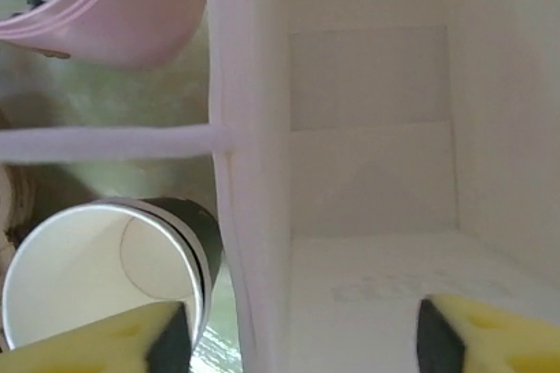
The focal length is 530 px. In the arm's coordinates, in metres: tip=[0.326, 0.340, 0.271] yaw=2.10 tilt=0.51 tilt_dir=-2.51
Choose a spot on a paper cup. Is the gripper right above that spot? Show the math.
Paper cup: at (104, 259)
Spot straight below the gripper: (326, 196)
Offset right in the picture ≈ -0.130 m
Offset up in the picture ≈ -0.030 m
Picture right, in the arm's axes = (cos(yaw), sin(yaw)) = (cos(2.10), sin(2.10)) = (-0.505, 0.863)
Picture up, in the arm's axes = (-sin(yaw), cos(yaw)) = (-0.863, -0.505)
Move = offset right · picture right + offset up · picture up = -0.130 · (-0.505, 0.863) + (-0.030) · (-0.863, -0.505) = (0.092, -0.097) m
New position = tip + move = (0.326, 0.340) + (0.092, -0.097) = (0.418, 0.243) m
Distance to move = √(0.092² + (-0.097)²) = 0.134 m
Lined up (within 0.02 m)? 0.134 ≥ 0.02, so no
